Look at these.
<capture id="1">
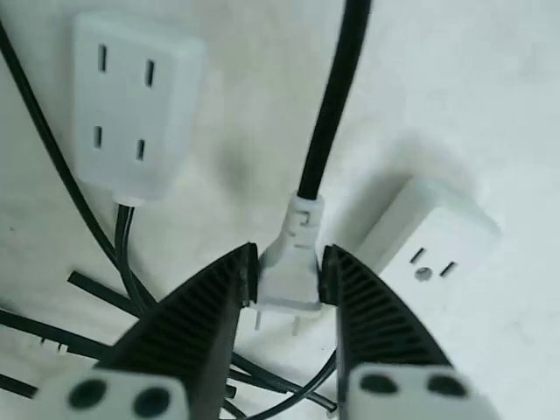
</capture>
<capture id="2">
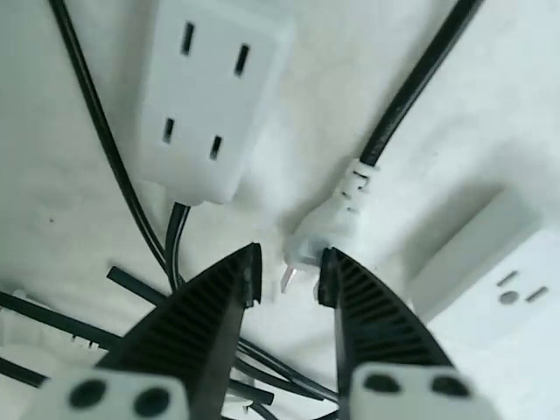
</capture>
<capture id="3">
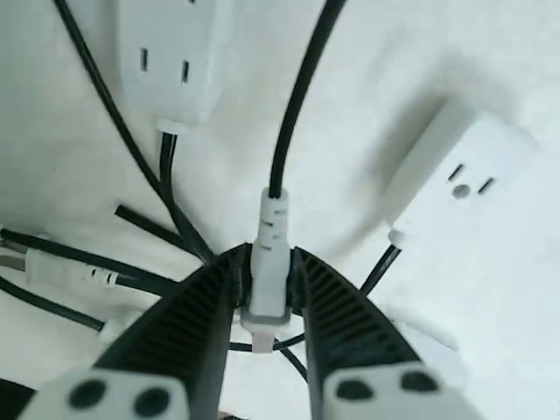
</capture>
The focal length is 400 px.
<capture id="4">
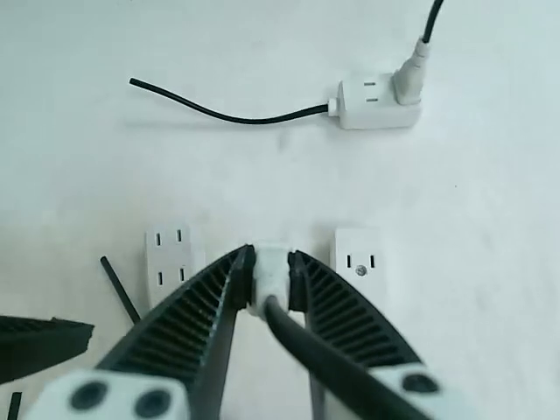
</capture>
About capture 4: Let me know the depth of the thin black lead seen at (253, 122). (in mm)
Roughly 265 mm.

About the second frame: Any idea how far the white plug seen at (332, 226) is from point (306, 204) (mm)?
I'd say 11 mm.

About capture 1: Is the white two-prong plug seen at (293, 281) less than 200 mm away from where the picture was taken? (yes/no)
yes

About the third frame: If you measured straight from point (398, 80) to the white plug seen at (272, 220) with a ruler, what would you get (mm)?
Approximately 64 mm.

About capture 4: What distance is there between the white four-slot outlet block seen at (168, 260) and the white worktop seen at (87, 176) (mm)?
That's roughly 100 mm.

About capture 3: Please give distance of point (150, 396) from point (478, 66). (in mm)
approx 132 mm

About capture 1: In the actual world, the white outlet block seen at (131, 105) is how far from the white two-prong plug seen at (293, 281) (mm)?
That's roughly 68 mm.

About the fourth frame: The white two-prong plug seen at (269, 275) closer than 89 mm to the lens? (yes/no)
no

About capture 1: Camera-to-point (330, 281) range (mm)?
Point (330, 281) sits about 116 mm away.

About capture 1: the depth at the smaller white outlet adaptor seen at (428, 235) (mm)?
126 mm.

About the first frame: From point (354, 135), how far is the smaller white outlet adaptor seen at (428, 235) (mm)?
Close to 40 mm.

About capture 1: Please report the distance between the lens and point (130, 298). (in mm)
Roughly 160 mm.

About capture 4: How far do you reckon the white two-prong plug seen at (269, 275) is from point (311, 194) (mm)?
Looks like 128 mm.

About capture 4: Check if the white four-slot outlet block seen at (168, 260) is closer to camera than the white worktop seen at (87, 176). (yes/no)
yes

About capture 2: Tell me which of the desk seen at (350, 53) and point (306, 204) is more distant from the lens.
Point (306, 204) is further.

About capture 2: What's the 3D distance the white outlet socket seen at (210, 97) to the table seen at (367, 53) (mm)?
The distance is about 42 mm.

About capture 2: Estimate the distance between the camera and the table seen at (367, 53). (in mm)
Roughly 98 mm.

